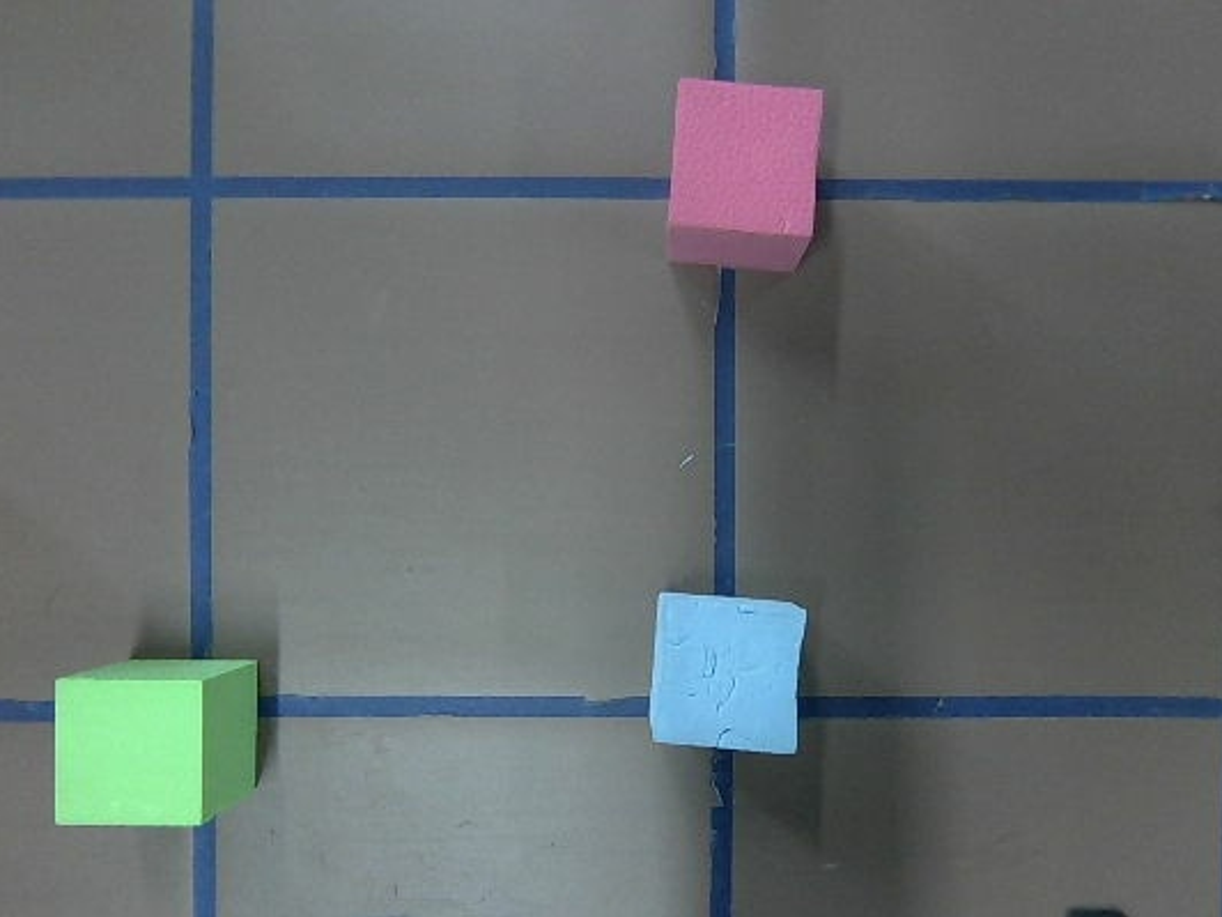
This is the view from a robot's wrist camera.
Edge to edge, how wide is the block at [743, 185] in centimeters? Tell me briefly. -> Approximately 5.6 cm.
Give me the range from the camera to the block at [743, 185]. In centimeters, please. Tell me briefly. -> Close to 42.9 cm.
